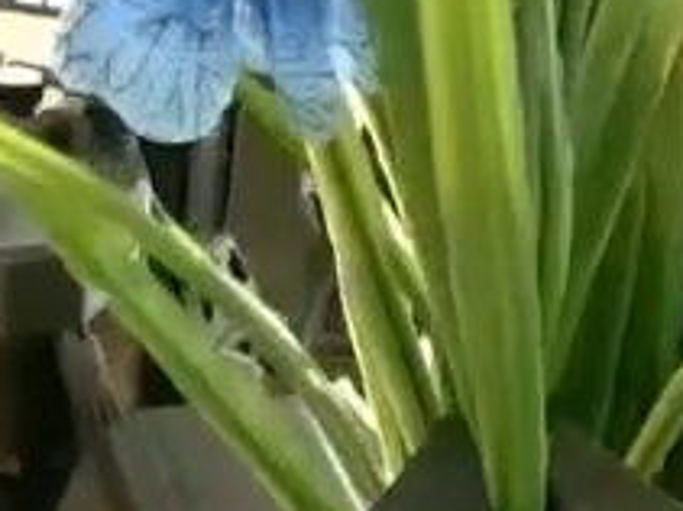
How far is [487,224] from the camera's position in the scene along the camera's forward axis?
92 mm

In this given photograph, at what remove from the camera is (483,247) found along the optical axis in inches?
3.64

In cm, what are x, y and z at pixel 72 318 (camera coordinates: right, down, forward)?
(-5.4, 1.3, 21.9)

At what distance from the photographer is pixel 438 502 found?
0.272ft

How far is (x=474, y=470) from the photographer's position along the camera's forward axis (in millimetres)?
91

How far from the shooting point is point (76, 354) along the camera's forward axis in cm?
22.3

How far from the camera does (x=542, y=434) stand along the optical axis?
0.312 ft

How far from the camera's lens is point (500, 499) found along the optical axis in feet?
0.298

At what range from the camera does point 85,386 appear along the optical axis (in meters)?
0.226

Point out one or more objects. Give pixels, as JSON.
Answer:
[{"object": "thin green stem", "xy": [506, 483]}]
